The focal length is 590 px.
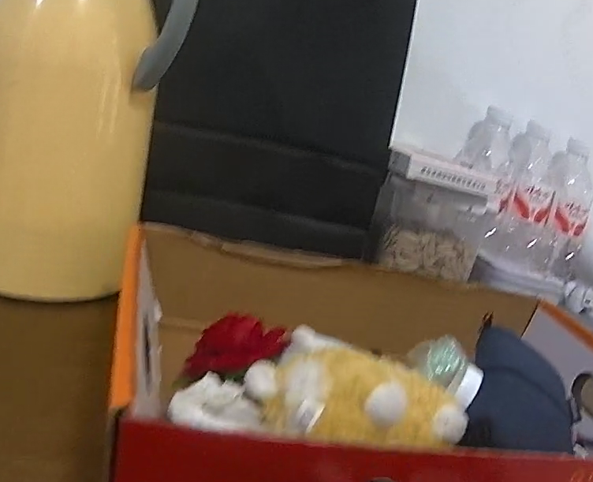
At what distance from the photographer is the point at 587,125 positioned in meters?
0.71

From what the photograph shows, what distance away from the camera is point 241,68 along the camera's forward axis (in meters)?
0.52

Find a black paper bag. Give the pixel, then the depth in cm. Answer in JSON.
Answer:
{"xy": [280, 96], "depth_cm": 53.0}

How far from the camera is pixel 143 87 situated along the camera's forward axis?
1.236ft

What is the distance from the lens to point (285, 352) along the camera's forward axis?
1.005ft

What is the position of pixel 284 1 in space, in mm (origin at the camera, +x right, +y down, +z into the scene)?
(-3, -221, 513)

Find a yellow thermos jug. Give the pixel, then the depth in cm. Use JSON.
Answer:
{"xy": [67, 128], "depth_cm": 36.1}

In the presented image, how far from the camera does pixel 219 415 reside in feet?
0.78

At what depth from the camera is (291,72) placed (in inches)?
20.73

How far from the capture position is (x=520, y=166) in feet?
2.23

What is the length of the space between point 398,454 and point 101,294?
28.8cm

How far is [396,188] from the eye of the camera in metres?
0.56

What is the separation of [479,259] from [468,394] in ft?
1.20

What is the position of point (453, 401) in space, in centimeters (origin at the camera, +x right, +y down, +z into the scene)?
(7.4, 7.0, 25.7)

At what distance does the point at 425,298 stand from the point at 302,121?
0.21 metres

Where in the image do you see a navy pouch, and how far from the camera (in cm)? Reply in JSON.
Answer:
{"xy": [520, 400], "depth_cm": 27.1}

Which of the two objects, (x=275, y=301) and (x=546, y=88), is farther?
(x=546, y=88)

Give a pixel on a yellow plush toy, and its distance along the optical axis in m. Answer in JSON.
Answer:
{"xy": [351, 400], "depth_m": 0.215}

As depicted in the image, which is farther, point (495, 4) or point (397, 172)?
point (495, 4)

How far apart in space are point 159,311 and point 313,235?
213mm

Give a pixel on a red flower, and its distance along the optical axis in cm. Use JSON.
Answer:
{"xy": [236, 345], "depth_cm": 31.1}
